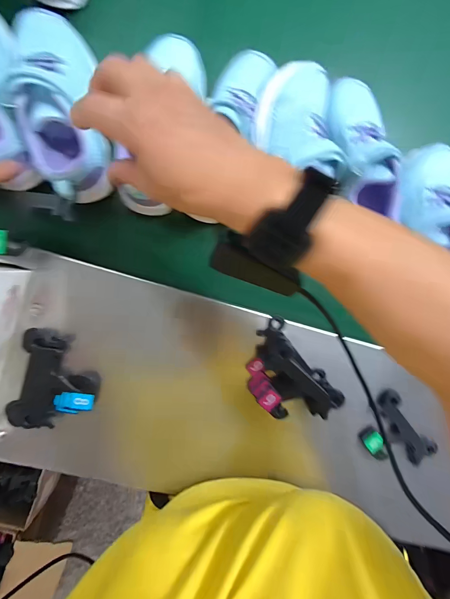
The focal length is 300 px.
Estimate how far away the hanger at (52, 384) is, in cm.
33.4
